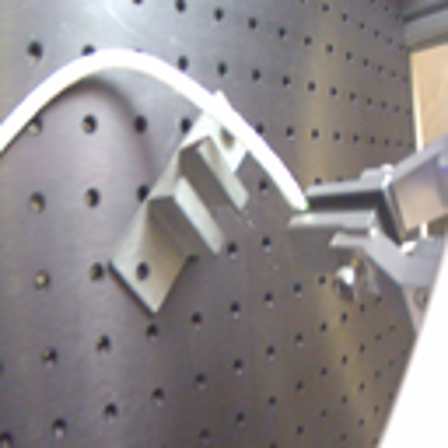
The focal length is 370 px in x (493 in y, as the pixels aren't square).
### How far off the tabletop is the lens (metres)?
0.159 metres

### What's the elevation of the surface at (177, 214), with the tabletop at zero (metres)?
0.022 metres

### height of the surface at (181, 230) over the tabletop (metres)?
0.016 metres

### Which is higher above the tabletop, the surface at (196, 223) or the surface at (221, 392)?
The surface at (196, 223)

